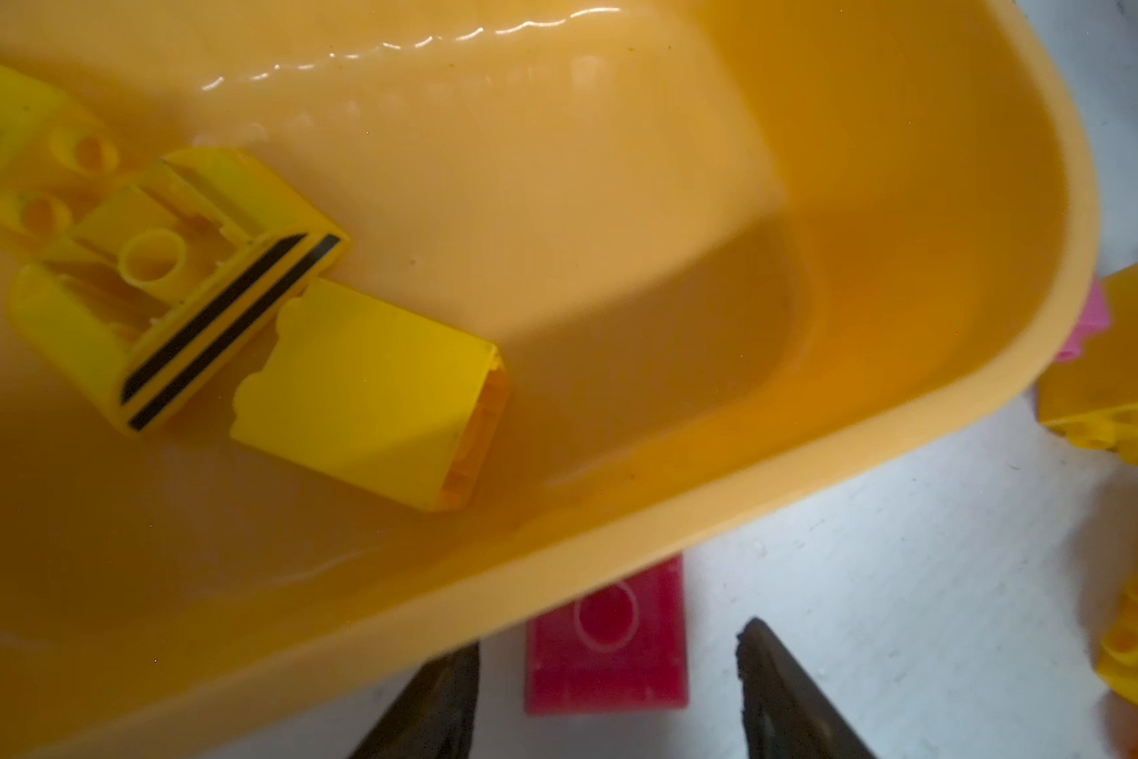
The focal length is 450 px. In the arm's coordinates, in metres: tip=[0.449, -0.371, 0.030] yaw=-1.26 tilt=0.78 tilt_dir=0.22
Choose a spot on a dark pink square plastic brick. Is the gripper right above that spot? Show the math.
Dark pink square plastic brick: at (607, 645)
Going straight down, the gripper lands at: (604, 644)
Gap right in the image ≈ 0.000 m
Gap up in the image ≈ 0.001 m
Image right, in the arm's axes = (cos(yaw), sin(yaw)) = (cos(-1.26), sin(-1.26)) = (0.306, -0.952)
Image up, in the arm's axes = (-sin(yaw), cos(yaw)) = (0.952, 0.306)
Move = gap right · image right + gap up · image up = 0.000 · (0.306, -0.952) + 0.001 · (0.952, 0.306) = (0.001, 0.000) m
Target = tip + move = (0.449, -0.371) + (0.001, 0.000) = (0.450, -0.371) m
Length of the move = √(0.001² + 0.000²) = 0.001 m
Lined up (within 0.02 m)? 0.001 < 0.02, so yes
